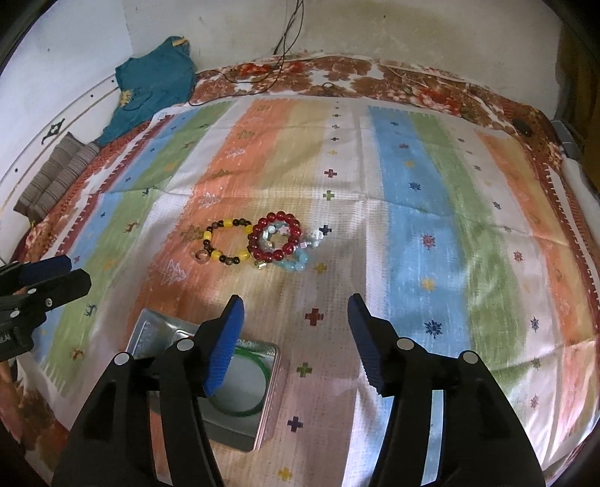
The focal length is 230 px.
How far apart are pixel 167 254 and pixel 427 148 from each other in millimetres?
517

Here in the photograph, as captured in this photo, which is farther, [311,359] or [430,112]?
[430,112]

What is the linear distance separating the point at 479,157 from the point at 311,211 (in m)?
0.45

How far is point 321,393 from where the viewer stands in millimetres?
181

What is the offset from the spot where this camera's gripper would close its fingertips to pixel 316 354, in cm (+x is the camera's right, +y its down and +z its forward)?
(1.6, 7.1, 8.0)

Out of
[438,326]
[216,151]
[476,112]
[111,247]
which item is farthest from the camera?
[476,112]

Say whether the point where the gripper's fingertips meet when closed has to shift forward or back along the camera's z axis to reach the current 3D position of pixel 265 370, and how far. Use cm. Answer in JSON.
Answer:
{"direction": "forward", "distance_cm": 7.0}

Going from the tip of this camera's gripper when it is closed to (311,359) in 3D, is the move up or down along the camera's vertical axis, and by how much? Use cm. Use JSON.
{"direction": "down", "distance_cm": 7.5}

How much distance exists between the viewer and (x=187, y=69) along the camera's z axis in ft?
2.29

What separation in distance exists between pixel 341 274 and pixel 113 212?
452 mm

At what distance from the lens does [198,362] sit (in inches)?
2.73

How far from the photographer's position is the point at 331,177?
0.35 metres

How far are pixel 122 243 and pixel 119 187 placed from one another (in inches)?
7.83

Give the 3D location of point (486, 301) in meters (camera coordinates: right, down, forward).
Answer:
(0.243, 0.073, 0.220)

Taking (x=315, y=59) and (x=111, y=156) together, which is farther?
(x=315, y=59)

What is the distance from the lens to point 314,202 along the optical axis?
0.32 metres

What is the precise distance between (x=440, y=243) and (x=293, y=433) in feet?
0.94

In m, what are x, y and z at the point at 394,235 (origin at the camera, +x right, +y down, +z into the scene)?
(0.122, -0.013, 0.279)

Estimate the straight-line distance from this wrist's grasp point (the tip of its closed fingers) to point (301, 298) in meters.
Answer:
0.12

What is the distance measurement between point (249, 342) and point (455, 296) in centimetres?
23.9

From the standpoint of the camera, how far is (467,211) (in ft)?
0.99

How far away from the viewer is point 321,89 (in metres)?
0.59

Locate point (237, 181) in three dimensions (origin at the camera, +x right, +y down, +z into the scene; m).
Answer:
(-0.102, -0.106, 0.364)

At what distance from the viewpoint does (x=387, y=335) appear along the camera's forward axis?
8.2 centimetres

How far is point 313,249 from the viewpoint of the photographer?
11.11 inches

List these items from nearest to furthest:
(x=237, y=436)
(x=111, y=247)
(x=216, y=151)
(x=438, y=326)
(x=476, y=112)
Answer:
(x=237, y=436) → (x=438, y=326) → (x=111, y=247) → (x=216, y=151) → (x=476, y=112)
